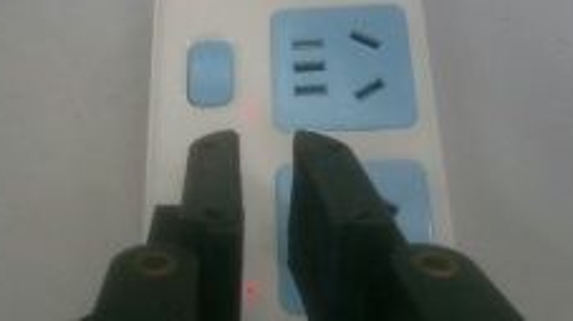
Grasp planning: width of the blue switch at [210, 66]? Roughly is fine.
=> 1 cm
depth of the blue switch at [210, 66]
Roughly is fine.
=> 14 cm
